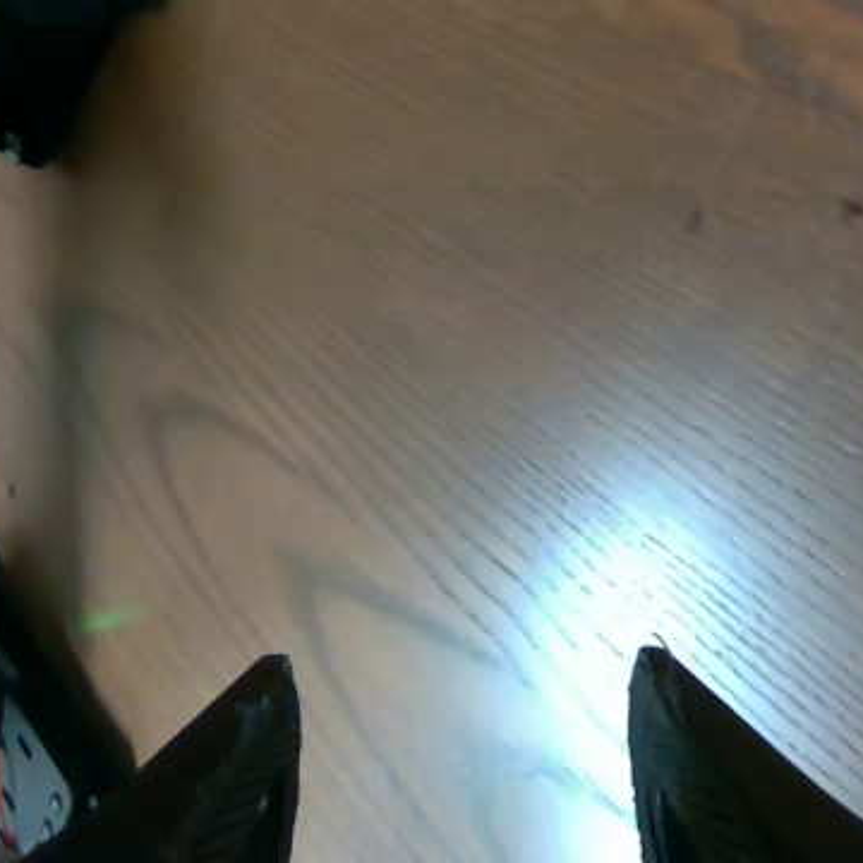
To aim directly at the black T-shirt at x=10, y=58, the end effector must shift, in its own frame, up.
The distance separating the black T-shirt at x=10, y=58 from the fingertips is 36 cm.
